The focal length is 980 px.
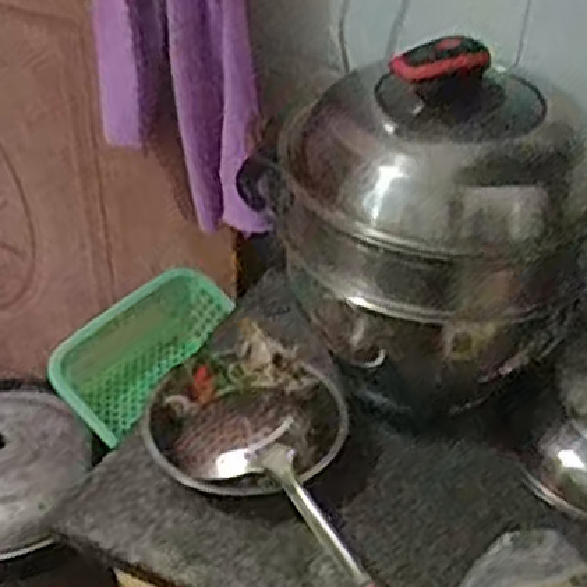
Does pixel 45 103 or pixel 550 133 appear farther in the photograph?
pixel 45 103

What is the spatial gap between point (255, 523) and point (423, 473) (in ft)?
0.572

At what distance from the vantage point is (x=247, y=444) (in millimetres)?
908

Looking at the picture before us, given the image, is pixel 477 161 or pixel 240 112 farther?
pixel 240 112

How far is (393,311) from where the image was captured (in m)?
0.885

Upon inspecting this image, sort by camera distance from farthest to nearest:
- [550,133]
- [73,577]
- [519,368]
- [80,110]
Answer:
[73,577], [80,110], [519,368], [550,133]

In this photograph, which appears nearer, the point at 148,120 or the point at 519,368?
the point at 519,368

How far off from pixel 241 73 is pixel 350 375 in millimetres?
333

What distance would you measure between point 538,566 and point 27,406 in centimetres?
82.4

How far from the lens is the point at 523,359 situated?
0.960 metres

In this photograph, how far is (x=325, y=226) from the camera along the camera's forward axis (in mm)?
884

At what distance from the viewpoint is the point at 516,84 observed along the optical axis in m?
0.873

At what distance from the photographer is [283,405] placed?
37.35 inches

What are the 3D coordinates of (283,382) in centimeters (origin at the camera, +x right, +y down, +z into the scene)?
(-1.0, 9.1, 99.2)

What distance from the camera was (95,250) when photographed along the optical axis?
1.343 m

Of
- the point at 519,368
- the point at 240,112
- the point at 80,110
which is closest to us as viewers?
the point at 519,368

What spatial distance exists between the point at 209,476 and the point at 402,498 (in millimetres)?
189

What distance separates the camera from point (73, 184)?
1277mm

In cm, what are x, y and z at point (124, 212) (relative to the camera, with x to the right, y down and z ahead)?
(-21.6, -10.2, 127.8)

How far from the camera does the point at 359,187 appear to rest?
0.864 metres

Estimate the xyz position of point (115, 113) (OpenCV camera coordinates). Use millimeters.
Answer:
(-194, -195, 1101)

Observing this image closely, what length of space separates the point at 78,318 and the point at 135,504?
548 mm

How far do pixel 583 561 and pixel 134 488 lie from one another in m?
0.430
